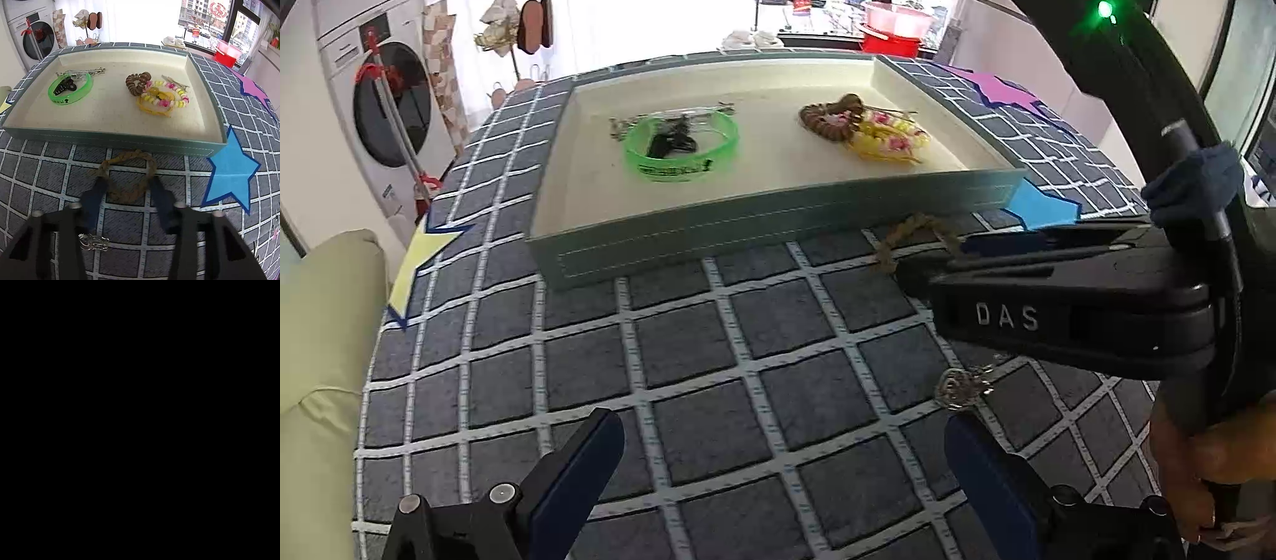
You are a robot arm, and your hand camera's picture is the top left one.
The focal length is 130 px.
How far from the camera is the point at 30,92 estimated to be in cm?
16.2

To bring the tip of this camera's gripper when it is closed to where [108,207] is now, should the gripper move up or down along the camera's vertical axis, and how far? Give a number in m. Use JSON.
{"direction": "down", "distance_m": 0.020}

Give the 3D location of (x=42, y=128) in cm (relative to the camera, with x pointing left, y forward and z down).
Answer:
(9.9, 10.9, -1.3)

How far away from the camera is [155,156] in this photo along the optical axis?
0.141 metres

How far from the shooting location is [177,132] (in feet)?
0.512

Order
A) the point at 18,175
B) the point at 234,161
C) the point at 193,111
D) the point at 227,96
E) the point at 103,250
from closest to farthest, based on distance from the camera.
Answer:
the point at 103,250
the point at 18,175
the point at 234,161
the point at 193,111
the point at 227,96

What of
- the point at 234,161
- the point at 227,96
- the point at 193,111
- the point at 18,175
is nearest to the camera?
the point at 18,175

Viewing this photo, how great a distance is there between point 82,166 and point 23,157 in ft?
0.310

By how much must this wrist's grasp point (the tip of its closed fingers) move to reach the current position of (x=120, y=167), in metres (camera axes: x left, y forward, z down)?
(0.008, 0.005, -0.015)

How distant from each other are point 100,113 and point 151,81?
0.093 metres

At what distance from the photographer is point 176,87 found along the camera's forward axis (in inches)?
7.55

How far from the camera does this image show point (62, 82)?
0.561 feet

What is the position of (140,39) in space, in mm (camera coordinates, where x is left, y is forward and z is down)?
(-41, 1362, -1296)

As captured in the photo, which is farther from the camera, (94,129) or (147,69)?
(147,69)

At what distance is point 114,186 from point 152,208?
0.044m

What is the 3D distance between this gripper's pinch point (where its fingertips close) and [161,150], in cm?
4.8

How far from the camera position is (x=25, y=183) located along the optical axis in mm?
109

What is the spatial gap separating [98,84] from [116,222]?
0.194m

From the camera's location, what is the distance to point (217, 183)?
0.130 meters

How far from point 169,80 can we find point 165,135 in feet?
0.382

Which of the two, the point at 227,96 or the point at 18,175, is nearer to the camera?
the point at 18,175

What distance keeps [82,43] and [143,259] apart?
6.118ft

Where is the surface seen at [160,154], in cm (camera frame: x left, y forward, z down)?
(-2.2, 14.3, 1.6)

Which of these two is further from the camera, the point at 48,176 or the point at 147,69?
the point at 147,69

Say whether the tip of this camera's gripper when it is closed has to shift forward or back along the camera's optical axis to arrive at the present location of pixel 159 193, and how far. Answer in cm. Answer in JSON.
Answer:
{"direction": "back", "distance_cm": 3.6}

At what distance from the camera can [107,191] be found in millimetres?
118

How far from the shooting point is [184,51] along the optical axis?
30.6 centimetres
